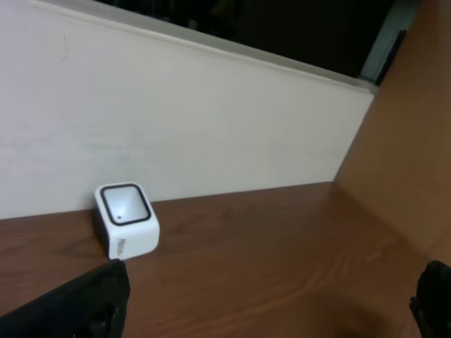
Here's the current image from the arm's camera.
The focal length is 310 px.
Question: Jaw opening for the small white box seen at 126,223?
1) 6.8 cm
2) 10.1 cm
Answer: 2

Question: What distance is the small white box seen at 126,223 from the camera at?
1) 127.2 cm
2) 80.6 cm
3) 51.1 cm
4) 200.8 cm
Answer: 3

